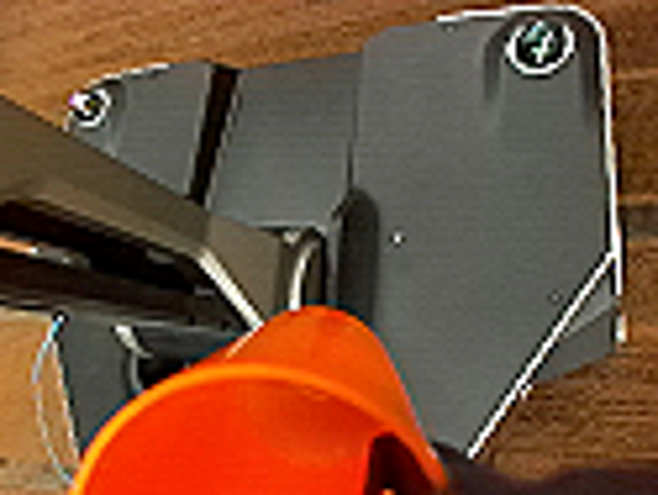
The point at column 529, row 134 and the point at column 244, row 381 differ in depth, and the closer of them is the point at column 244, row 381.
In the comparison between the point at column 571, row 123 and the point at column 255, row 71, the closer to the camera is the point at column 571, row 123.
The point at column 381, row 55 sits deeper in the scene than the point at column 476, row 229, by 75 mm.
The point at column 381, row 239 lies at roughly 432 mm from the camera.
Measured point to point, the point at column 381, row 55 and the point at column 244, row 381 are 429 mm apart.
